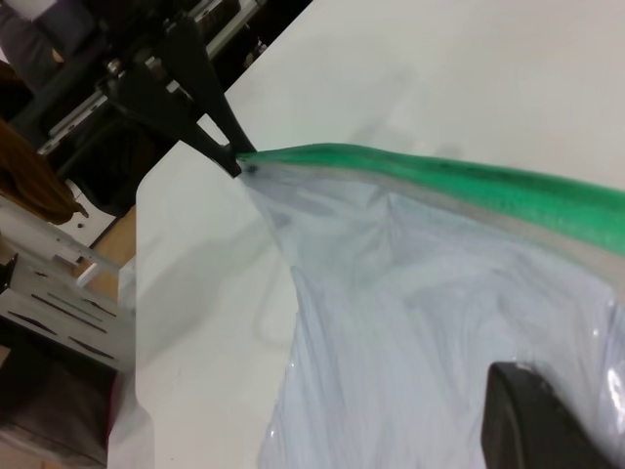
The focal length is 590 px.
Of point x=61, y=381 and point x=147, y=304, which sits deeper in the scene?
Point x=61, y=381.
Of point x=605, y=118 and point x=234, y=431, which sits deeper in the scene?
Point x=234, y=431.
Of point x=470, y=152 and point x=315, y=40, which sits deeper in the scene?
Point x=315, y=40.
